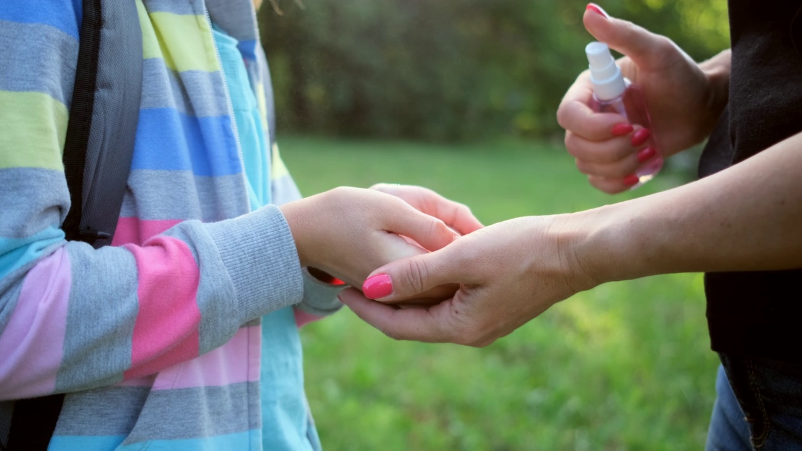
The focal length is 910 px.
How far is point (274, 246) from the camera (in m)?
0.572
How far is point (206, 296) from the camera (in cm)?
54.6
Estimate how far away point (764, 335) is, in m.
0.587
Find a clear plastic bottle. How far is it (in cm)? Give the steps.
Location: (621, 103)
Opposite edges: (591, 43), (656, 171)
Size in pixels = √((656 − 591)² + (171 − 43)²) = 144 px
Physical size ≈ 11.7 cm
Depth = focal length × physical size / size in pixels = 910 × 11.7 / 144 = 73.9 cm
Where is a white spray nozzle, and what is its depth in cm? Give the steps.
Location: (604, 72)
Opposite edges: (593, 42), (613, 98)
Size in pixels = √((613 − 593)² + (98 − 42)²) = 59 px
Physical size ≈ 4.7 cm
Depth = focal length × physical size / size in pixels = 910 × 4.7 / 59 = 72.5 cm
